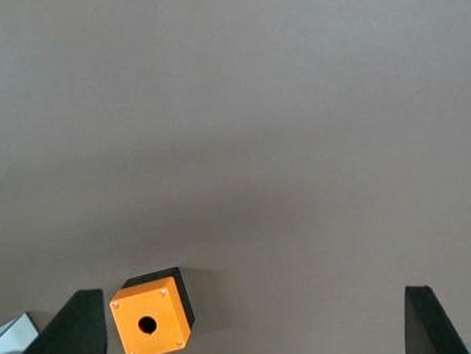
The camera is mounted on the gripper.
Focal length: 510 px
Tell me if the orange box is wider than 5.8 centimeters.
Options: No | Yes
Yes
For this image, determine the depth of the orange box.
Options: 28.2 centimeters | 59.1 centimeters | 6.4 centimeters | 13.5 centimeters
59.1 centimeters
